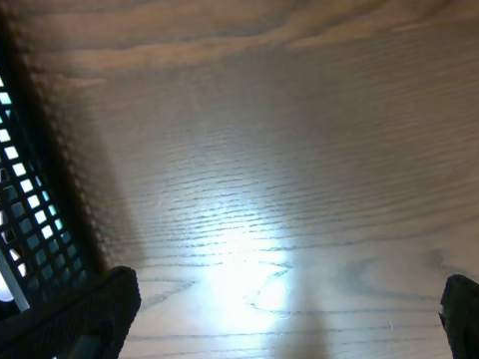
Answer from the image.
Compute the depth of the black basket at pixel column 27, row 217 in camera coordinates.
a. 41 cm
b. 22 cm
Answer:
b. 22 cm
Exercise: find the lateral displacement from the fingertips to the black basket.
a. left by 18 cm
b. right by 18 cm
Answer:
a. left by 18 cm
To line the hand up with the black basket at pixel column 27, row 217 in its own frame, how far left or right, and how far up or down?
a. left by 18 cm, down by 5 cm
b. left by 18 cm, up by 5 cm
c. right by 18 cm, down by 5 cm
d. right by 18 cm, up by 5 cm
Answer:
a. left by 18 cm, down by 5 cm
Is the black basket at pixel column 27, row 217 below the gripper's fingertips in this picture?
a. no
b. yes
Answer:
a. no
